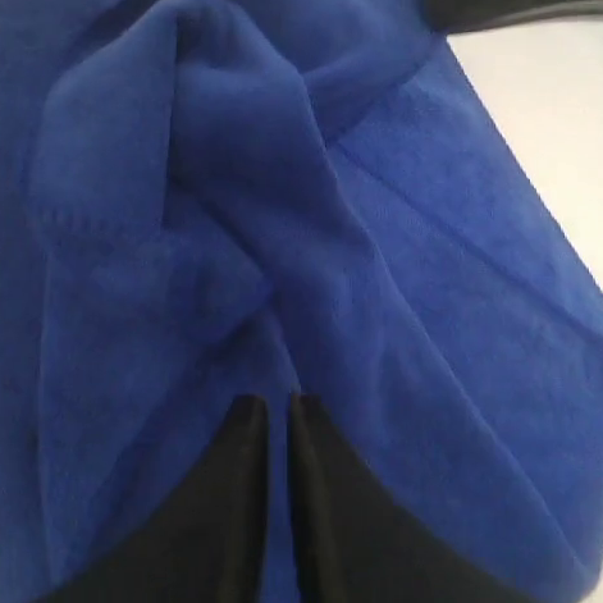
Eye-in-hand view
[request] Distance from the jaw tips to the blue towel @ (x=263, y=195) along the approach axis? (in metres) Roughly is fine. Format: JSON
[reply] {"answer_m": 0.13}
